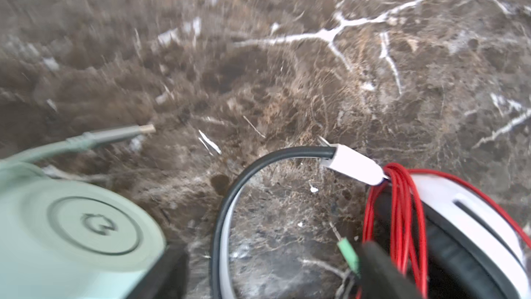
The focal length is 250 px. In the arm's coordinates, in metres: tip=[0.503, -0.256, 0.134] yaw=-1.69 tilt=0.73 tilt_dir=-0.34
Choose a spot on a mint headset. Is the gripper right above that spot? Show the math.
Mint headset: pixel (38, 241)
Where the gripper would land: (242, 217)
Gap right in the image ≈ -0.097 m
Gap up in the image ≈ 0.003 m
Image right, in the arm's axes = (cos(yaw), sin(yaw)) = (cos(-1.69), sin(-1.69)) = (-0.119, -0.993)
Image up, in the arm's axes = (-sin(yaw), cos(yaw)) = (0.993, -0.119)
Move = gap right × image right + gap up × image up = -0.097 × (-0.119, -0.993) + 0.003 × (0.993, -0.119) = (0.015, 0.096) m
Target = tip + move = (0.503, -0.256) + (0.015, 0.096) = (0.518, -0.160) m
Distance to move = √(0.015² + 0.096²) = 0.097 m
Lined up (within 0.02 m)? 0.097 ≥ 0.02, so no
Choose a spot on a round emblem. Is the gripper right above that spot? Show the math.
Round emblem: pixel (97, 223)
Where the gripper would land: (242, 217)
Gap right in the image ≈ -0.086 m
Gap up in the image ≈ 0.007 m (measured parallel to the ground, though from here the point appears below the landing spot)
Image right, in the arm's axes = (cos(yaw), sin(yaw)) = (cos(-1.69), sin(-1.69)) = (-0.119, -0.993)
Image up, in the arm's axes = (-sin(yaw), cos(yaw)) = (0.993, -0.119)
Move = gap right × image right + gap up × image up = -0.086 × (-0.119, -0.993) + 0.007 × (0.993, -0.119) = (0.017, 0.085) m
Target = tip + move = (0.503, -0.256) + (0.017, 0.085) = (0.520, -0.171) m
Distance to move = √(0.017² + 0.085²) = 0.087 m
Lined up (within 0.02 m)? 0.087 ≥ 0.02, so no
